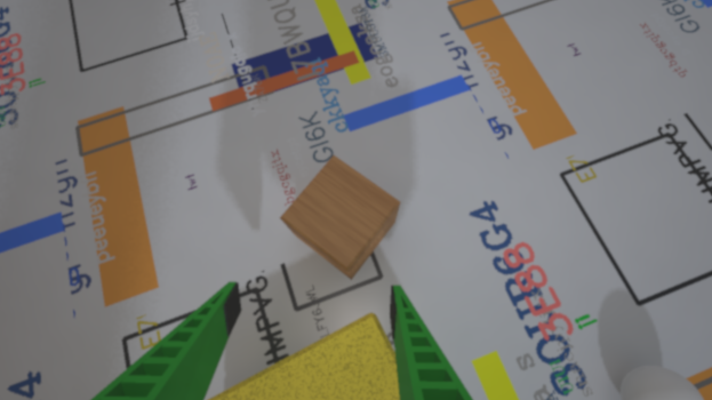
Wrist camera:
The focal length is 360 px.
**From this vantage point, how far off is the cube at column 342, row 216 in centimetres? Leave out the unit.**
16.7

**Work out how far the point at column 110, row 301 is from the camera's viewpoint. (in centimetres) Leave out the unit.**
19.9

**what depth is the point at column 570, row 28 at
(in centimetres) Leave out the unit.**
24.6

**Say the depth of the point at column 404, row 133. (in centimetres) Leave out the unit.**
22.5

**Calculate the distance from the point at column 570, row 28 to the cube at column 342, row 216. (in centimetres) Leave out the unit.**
21.1

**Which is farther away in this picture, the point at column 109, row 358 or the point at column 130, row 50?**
point at column 130, row 50

